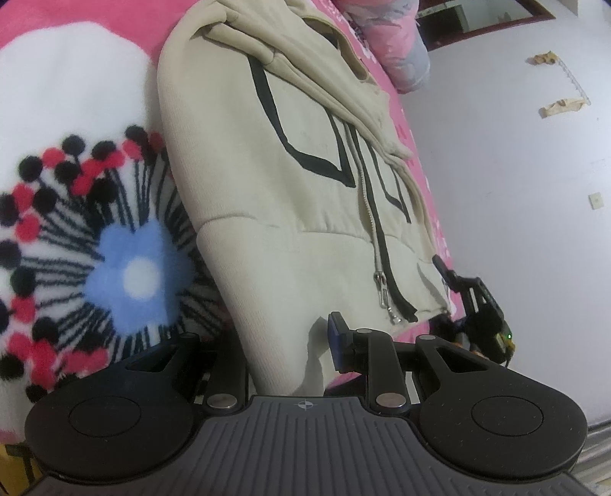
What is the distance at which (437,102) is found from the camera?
5.156ft

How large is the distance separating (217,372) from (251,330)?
0.022 m

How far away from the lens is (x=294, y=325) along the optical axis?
118mm

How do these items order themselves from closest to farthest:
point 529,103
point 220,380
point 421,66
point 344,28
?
1. point 220,380
2. point 344,28
3. point 421,66
4. point 529,103

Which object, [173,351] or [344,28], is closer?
[173,351]

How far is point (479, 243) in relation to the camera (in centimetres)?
134.8

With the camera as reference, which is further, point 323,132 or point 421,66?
point 421,66

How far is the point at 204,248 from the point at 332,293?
0.300 ft

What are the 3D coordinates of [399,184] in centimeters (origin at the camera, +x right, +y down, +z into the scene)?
(15.3, -11.2, 44.6)

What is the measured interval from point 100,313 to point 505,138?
6.100ft

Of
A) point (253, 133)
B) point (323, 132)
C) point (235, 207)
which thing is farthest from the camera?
point (323, 132)

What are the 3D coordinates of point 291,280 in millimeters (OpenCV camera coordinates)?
(-7, 14, 137)

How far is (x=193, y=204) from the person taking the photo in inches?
3.87

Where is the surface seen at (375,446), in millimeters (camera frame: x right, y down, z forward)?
(14, 39, 47)

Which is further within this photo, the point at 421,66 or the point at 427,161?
the point at 427,161

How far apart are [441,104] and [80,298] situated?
6.644ft

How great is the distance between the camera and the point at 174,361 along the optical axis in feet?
0.243

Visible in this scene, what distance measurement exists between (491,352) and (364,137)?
34.9 centimetres

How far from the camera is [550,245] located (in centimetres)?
109.8

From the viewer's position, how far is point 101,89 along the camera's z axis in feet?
0.281

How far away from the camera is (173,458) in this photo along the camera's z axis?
41 millimetres

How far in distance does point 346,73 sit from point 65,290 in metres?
0.418

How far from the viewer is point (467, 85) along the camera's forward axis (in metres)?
1.446
